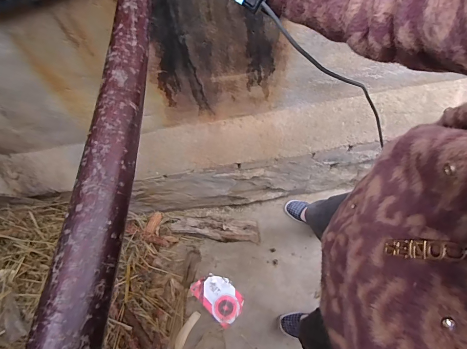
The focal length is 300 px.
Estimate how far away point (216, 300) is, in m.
1.161
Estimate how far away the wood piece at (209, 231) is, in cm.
125.2
